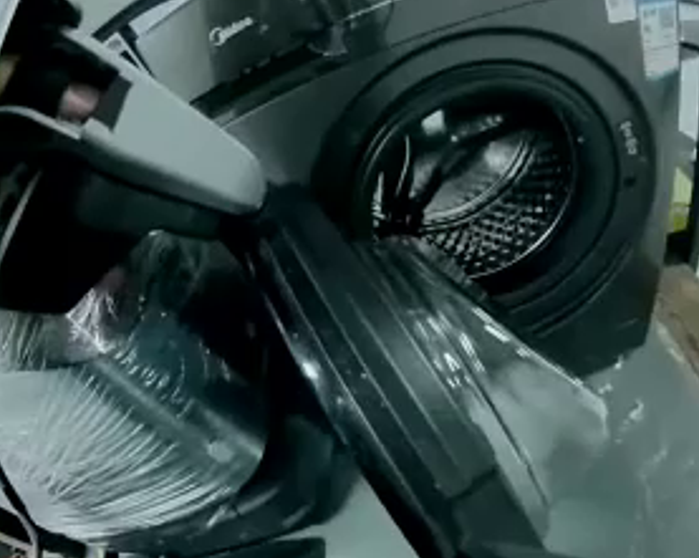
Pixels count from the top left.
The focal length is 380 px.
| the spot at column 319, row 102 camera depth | 41 centimeters |
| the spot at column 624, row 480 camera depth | 53 centimeters |
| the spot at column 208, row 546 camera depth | 69 centimeters |
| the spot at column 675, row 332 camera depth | 69 centimeters |
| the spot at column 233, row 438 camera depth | 63 centimeters |
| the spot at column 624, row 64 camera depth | 36 centimeters |
